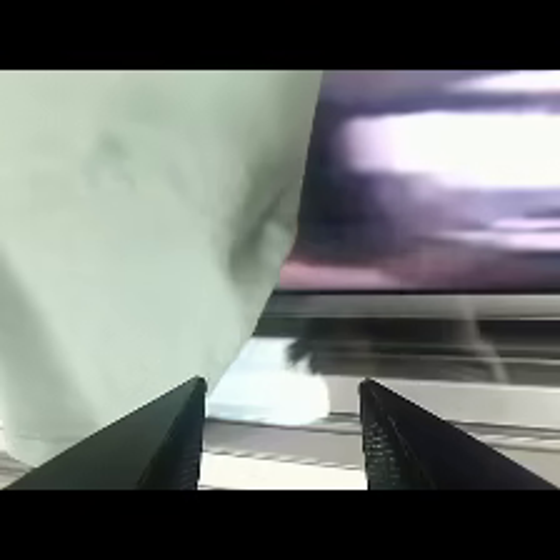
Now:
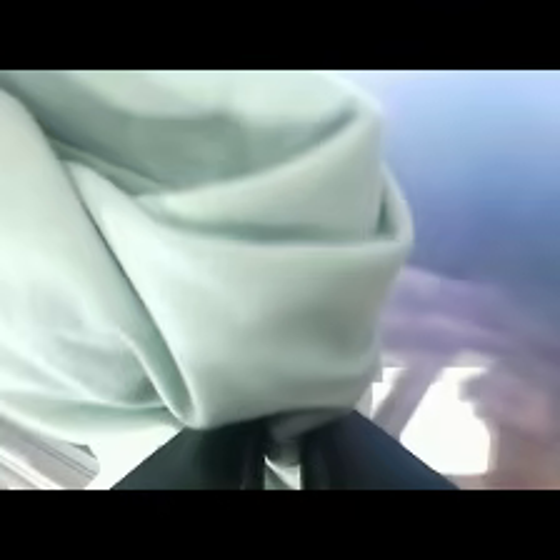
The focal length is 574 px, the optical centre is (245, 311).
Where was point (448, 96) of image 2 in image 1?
out of view
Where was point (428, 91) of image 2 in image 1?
out of view
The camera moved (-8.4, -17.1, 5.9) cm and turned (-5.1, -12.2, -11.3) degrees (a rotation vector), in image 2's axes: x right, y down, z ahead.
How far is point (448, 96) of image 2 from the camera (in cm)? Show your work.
In image 1: out of view, so can't triangulate
Depth: about 13.2 cm
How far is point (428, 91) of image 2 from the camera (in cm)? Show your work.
In image 1: out of view, so can't triangulate
Depth: about 13.4 cm
